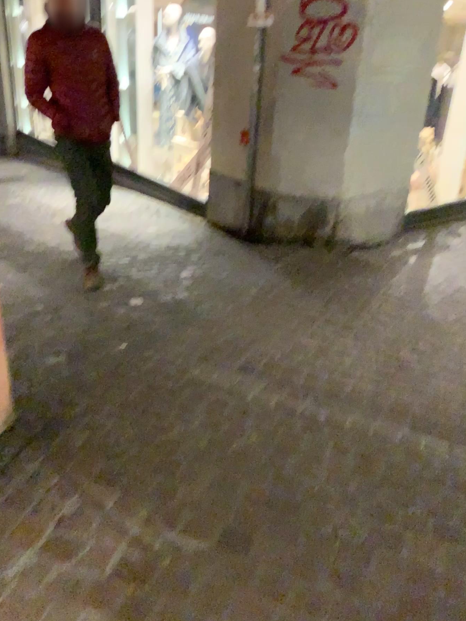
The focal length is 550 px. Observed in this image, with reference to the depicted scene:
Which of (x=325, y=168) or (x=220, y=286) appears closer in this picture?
(x=220, y=286)

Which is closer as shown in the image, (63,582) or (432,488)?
(63,582)

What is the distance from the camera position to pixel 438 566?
5.36 feet

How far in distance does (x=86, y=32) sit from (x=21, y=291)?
5.43 feet

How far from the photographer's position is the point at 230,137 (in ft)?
16.1

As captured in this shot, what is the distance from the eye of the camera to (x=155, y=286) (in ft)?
11.9

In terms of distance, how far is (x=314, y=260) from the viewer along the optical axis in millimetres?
4317

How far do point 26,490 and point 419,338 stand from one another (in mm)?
2277

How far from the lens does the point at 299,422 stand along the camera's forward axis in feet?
7.46

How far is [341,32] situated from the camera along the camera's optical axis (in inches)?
156

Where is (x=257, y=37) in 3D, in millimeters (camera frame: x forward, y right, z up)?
(4345, 192, 2165)

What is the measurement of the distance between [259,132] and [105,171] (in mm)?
1486

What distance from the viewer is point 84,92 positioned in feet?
11.1

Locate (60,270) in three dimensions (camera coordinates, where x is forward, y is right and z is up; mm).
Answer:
(3866, -1217, 280)

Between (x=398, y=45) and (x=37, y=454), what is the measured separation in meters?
3.93

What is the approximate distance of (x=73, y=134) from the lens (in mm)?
3461

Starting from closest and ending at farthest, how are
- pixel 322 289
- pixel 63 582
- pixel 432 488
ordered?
pixel 63 582 < pixel 432 488 < pixel 322 289

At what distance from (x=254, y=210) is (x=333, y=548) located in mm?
3547

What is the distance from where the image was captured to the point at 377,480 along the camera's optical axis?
198cm

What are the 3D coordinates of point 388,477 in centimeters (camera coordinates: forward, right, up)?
(199, 57, -61)

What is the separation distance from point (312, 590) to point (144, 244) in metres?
3.45

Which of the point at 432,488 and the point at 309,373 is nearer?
the point at 432,488

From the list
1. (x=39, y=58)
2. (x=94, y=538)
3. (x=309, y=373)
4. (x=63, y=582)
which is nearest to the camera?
(x=63, y=582)
